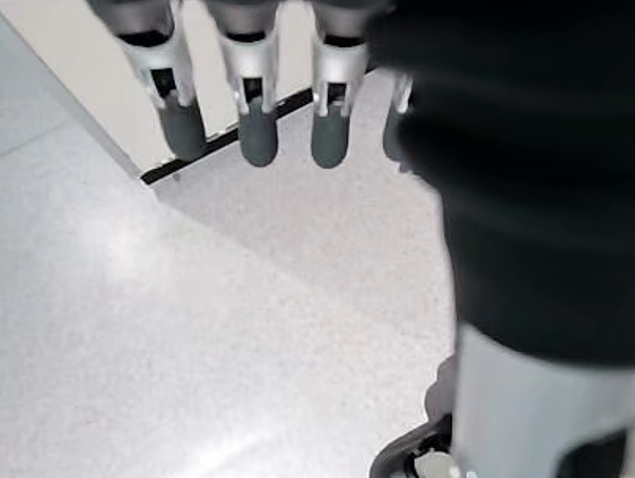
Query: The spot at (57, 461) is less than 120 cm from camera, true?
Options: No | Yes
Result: Yes
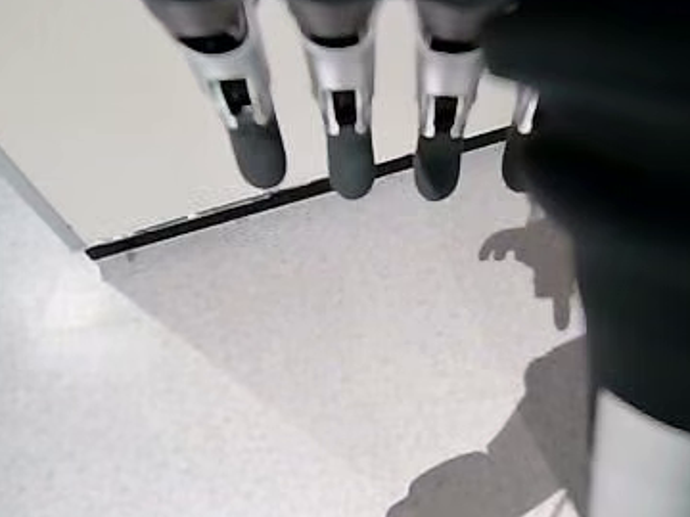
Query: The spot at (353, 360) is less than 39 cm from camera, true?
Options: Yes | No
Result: No
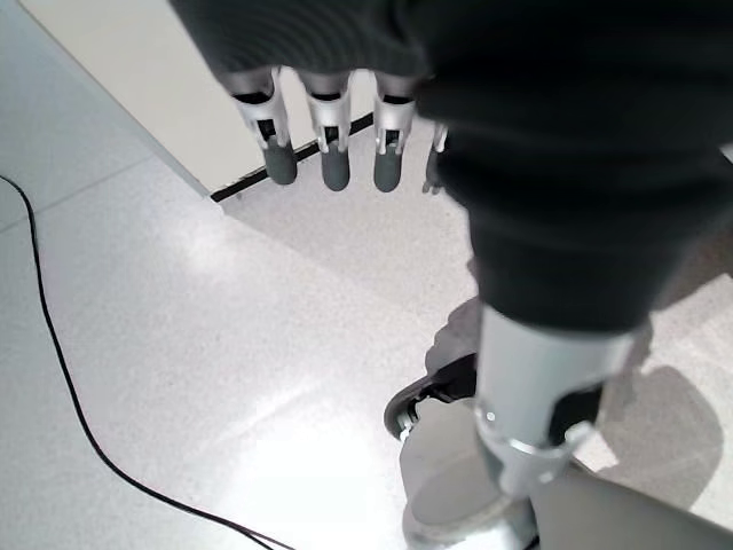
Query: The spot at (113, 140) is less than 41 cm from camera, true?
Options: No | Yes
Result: No
